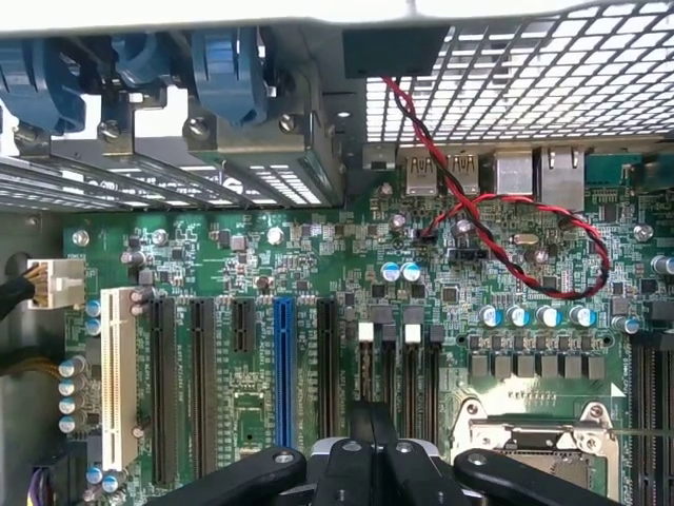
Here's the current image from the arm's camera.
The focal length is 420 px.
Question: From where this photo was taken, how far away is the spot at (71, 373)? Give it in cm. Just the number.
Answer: 20.1

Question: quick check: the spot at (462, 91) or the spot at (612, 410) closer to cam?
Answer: spot at (462, 91)

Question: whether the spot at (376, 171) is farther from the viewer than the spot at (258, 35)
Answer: Yes.

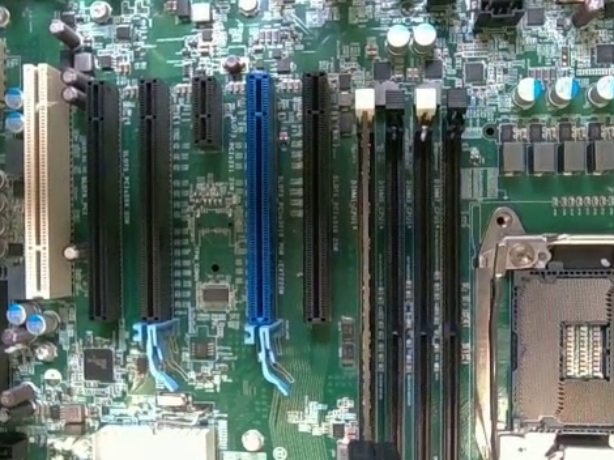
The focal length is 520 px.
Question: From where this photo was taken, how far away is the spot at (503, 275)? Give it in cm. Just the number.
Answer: 18.1

